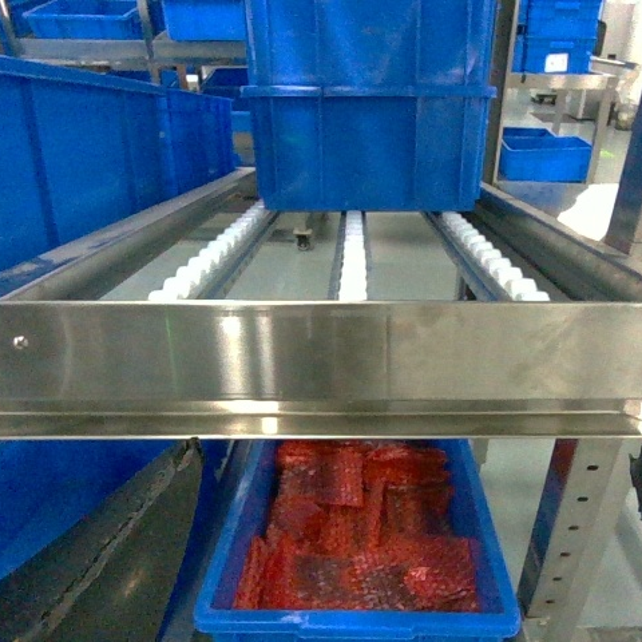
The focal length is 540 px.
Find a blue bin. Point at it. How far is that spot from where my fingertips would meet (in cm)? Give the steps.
Where the fingertips would meet: pixel (413, 454), depth ≈ 10.1 cm
Blue bin: pixel (337, 147), depth ≈ 74.8 cm
Ahead = object depth - fingertip depth = 74.8 - 10.1 = 64.7 cm
Right of the fingertips ≈ -4.8 cm
Down from the fingertips ≈ -28.1 cm
Total distance = √(ahead² + right² + down²) = √(64.7² + (-4.8)² + (-28.1)²) = 70.7 cm
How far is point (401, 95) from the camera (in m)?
0.711
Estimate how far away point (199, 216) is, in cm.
69.0
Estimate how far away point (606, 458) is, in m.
0.570
